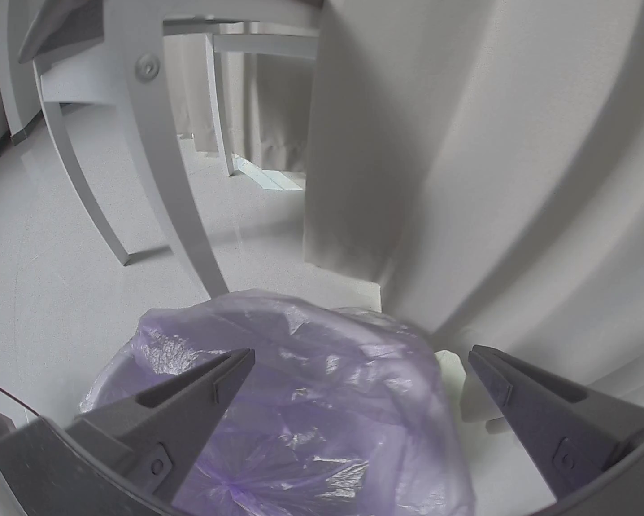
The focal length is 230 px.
Prompt: Find which of pixel (180,90) and pixel (479,190) lies farther from the camera.
Response: Pixel (180,90)

Prompt: Tell me the distance from the viewpoint to pixel (205,138). A rough figure will do.
Response: About 64 centimeters

Prompt: What's the 3D distance pixel (418,276) to pixel (479,190)? A rough figure will do.
Response: About 13 centimeters

Prompt: Let me know whether pixel (491,339) is farther from the camera than 45 centimeters.
Response: No

Prompt: Tell me the distance from the camera to pixel (493,170). A rough figure will do.
Response: About 14 centimeters

Prompt: Ranking pixel (169,259) and pixel (418,276) by distance from the camera, which comes out farther?
Response: Pixel (169,259)

Prompt: How far does pixel (493,170) sit from pixel (205,138)? A rough figure will do.
Response: About 78 centimeters

Prompt: Say how far pixel (491,339) is from pixel (169,259). A rough figure will do.
Response: About 58 centimeters

